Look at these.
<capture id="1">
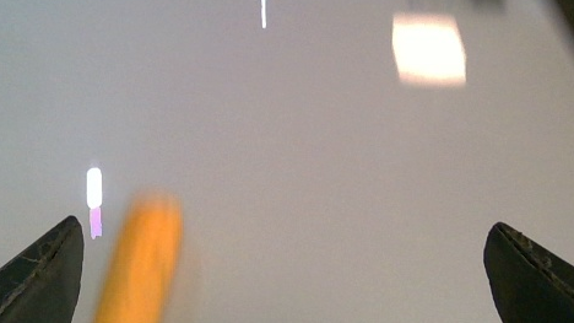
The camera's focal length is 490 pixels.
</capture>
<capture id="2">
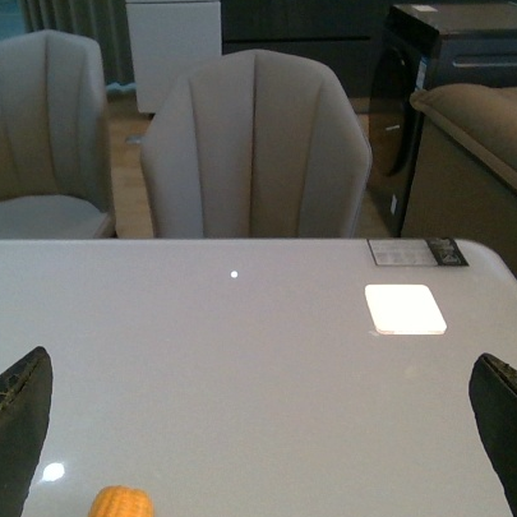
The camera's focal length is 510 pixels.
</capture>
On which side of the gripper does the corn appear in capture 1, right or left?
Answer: left
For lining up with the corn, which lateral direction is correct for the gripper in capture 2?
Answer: left
